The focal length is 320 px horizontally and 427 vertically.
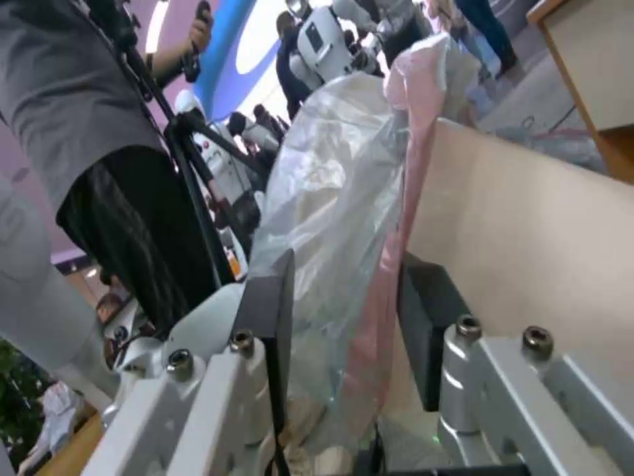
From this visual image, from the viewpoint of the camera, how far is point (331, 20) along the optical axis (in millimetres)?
1894

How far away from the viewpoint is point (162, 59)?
110.7cm

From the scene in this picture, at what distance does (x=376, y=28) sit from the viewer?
190.4cm

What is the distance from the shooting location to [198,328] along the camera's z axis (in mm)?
542

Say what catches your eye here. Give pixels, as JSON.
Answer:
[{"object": "small beige plastic trash can", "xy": [529, 244]}]
